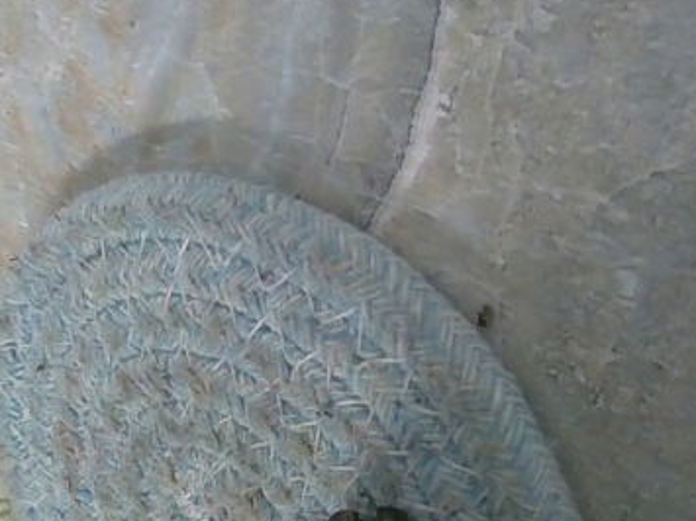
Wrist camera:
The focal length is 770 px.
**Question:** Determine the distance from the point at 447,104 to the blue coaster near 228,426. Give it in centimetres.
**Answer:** 5.2 cm

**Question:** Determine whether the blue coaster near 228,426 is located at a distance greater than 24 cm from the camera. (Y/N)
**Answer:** N

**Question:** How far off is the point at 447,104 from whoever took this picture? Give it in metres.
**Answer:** 0.082 m

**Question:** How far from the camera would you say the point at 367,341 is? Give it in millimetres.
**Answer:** 88 mm

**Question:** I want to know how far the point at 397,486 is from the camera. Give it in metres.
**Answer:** 0.091 m

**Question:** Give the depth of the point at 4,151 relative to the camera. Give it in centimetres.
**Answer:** 12.3 cm

